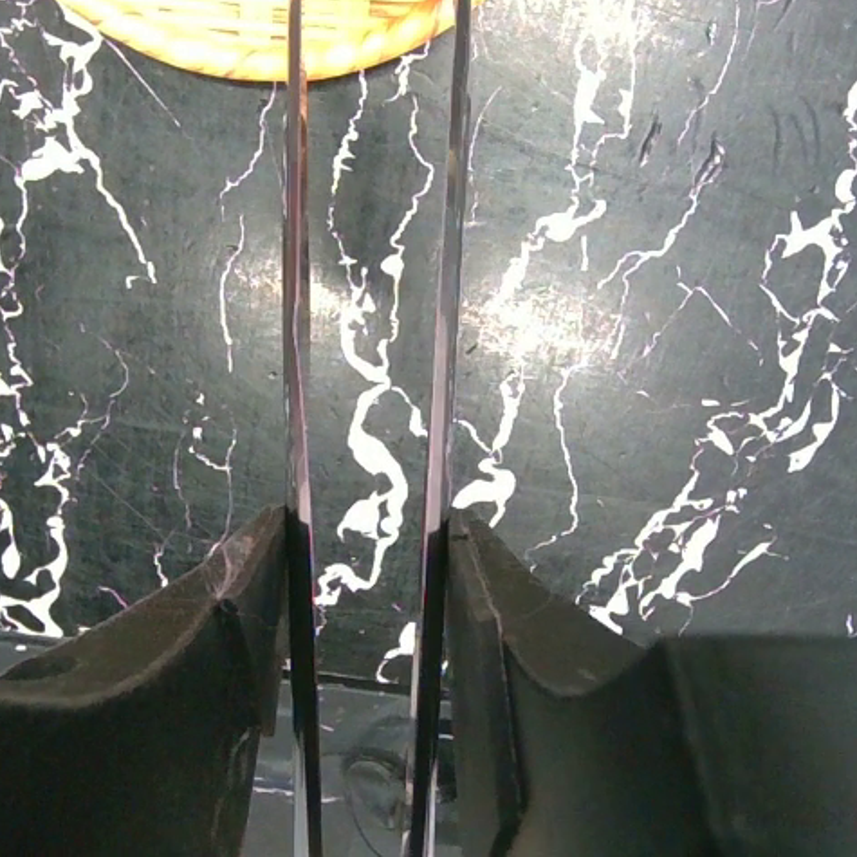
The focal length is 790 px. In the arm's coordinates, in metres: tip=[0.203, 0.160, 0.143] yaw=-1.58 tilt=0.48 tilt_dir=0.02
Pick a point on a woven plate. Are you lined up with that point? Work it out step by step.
Woven plate: at (211, 31)
Where the gripper would land: (385, 335)
Error right in the picture ~ -0.046 m
Error up in the picture ~ 0.094 m
Picture right, in the arm's axes = (cos(yaw), sin(yaw)) = (cos(-1.58), sin(-1.58)) = (-0.009, -1.000)
Picture up, in the arm's axes = (-sin(yaw), cos(yaw)) = (1.000, -0.009)
Move = error right * picture right + error up * picture up = -0.046 * (-0.009, -1.000) + 0.094 * (1.000, -0.009) = (0.094, 0.045) m
New position = tip + move = (0.203, 0.160) + (0.094, 0.045) = (0.297, 0.205) m
Distance to move = sqrt(0.094**2 + 0.045**2) = 0.104 m
Lined up (within 0.02 m)? 0.104 >= 0.02, so no
